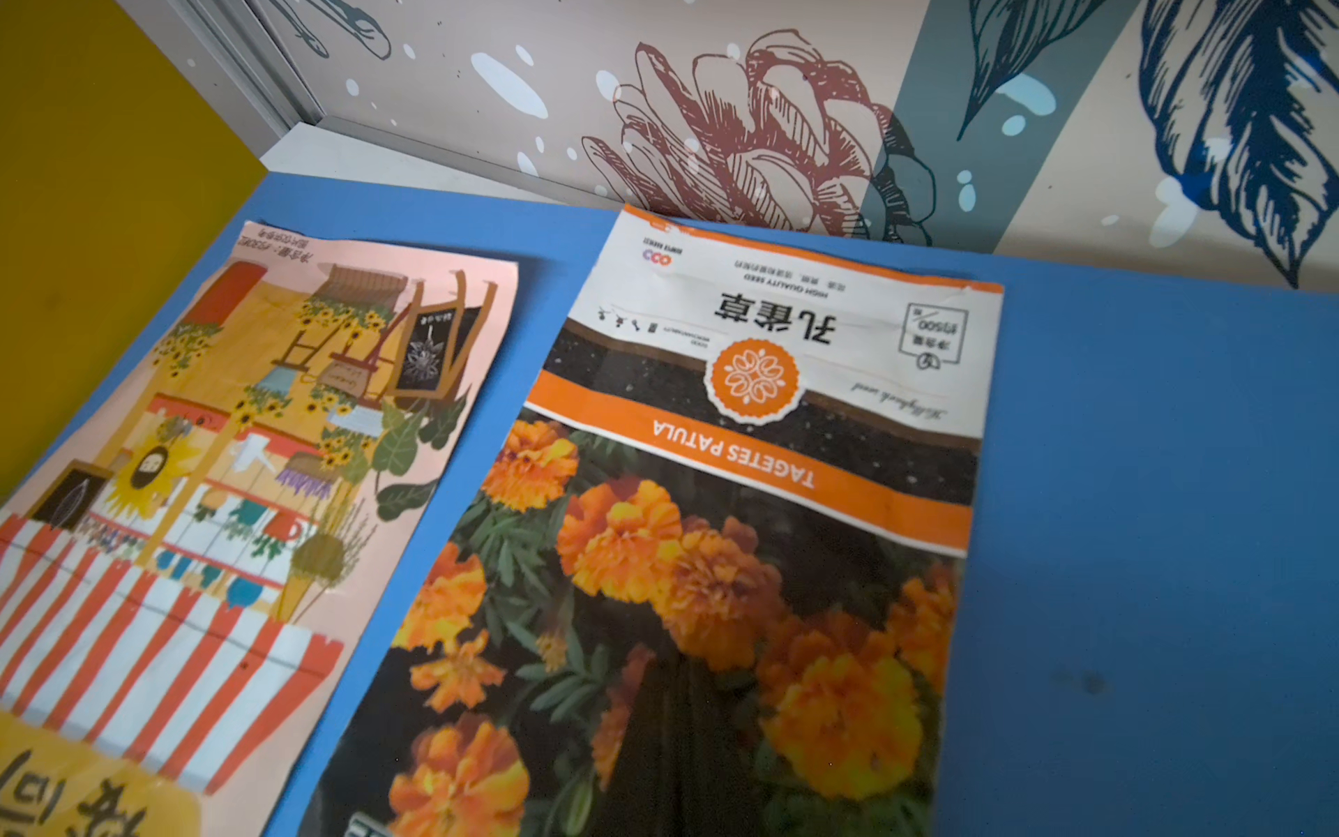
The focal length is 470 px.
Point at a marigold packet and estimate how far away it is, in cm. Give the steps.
Location: (722, 503)
Edge pixels: (460, 520), (958, 588)
Apparent size = sqrt((958 - 460)^2 + (588 - 520)^2) = 503 px
Actual size ≈ 11.5 cm
Distance from the camera = focal length * actual size / apparent size = 470 * 11.5 / 503 = 10.7 cm
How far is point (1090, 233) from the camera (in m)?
0.277
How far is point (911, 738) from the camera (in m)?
0.091
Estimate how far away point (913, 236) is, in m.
0.320
